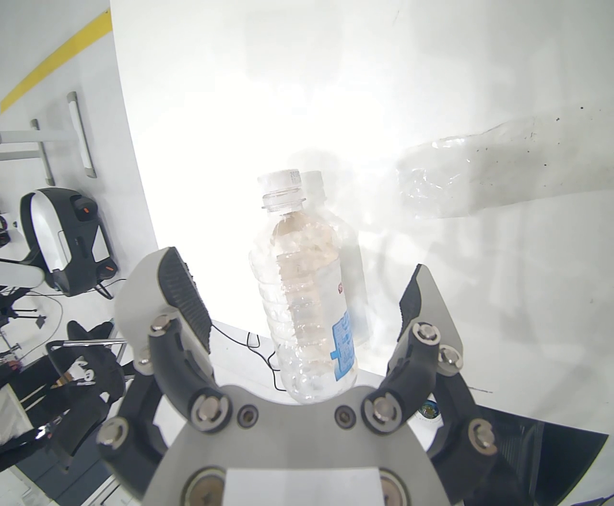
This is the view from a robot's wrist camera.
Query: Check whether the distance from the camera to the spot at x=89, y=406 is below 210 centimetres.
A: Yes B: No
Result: A
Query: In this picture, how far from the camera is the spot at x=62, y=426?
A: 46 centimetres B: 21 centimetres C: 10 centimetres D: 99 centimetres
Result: D
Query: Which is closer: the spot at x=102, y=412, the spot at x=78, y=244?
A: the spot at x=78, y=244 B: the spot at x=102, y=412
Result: B
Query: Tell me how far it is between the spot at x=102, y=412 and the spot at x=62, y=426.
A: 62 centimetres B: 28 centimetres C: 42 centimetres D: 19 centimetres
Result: D
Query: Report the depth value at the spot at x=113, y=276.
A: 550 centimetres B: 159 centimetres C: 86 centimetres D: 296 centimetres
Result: B
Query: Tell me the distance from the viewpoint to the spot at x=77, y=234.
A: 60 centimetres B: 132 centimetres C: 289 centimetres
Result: B
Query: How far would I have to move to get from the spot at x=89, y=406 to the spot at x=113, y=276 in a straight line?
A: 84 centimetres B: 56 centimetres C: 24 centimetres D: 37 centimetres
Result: A
